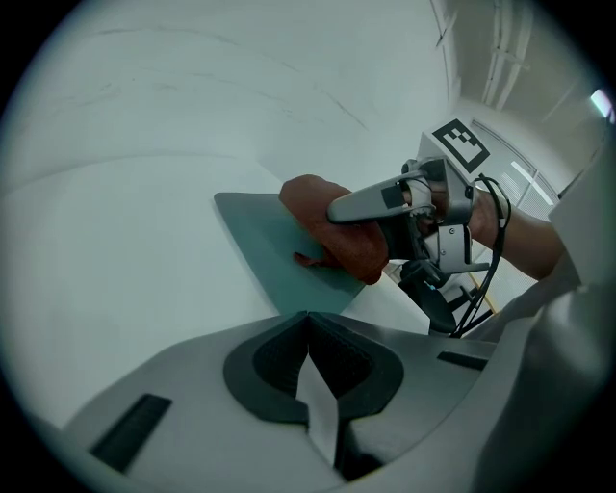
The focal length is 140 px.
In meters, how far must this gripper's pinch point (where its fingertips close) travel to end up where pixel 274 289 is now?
0.044

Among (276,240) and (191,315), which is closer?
(191,315)

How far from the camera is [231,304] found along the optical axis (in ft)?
0.355

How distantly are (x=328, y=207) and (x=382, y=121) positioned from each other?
0.913m

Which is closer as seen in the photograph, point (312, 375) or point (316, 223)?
point (312, 375)

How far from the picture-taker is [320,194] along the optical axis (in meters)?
0.161

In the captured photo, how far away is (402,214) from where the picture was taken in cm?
12.2

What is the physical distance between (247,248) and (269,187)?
0.217m

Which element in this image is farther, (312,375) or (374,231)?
(374,231)

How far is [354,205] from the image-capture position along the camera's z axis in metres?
0.136

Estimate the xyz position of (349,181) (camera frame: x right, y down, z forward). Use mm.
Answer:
(262, -406, 858)

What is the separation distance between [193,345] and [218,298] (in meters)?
0.048

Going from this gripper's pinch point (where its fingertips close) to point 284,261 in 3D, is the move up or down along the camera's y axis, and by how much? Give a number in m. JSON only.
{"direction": "up", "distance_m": 0.036}

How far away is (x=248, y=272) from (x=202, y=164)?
1.042 feet

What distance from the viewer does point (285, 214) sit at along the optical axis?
22.3cm

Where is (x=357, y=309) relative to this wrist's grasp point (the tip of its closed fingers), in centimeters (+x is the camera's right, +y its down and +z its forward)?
(4.9, 2.1, 4.5)

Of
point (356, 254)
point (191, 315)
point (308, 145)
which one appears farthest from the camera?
point (308, 145)

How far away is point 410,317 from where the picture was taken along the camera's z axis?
0.179m

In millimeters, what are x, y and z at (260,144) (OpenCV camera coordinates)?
(-155, -326, 402)

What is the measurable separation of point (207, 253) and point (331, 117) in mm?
651

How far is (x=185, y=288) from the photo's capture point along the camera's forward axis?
0.322ft

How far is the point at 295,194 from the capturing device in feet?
0.537

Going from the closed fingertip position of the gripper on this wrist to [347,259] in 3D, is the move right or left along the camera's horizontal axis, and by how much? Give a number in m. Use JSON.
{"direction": "right", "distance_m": 0.033}

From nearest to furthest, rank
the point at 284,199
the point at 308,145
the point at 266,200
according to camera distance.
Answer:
the point at 284,199 < the point at 266,200 < the point at 308,145

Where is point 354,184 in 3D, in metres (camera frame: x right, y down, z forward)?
(0.312, -0.415, 0.917)

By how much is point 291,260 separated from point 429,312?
46.95 inches

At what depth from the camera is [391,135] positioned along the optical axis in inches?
29.74
